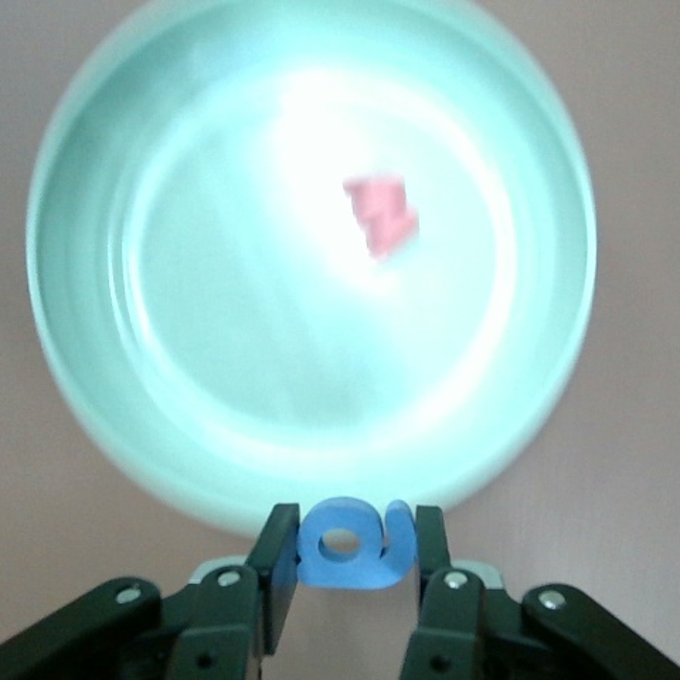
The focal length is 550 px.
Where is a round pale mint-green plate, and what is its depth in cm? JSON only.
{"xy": [250, 361], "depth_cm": 20.8}
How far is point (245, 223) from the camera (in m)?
0.21
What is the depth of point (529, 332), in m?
0.20
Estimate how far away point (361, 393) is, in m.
0.21
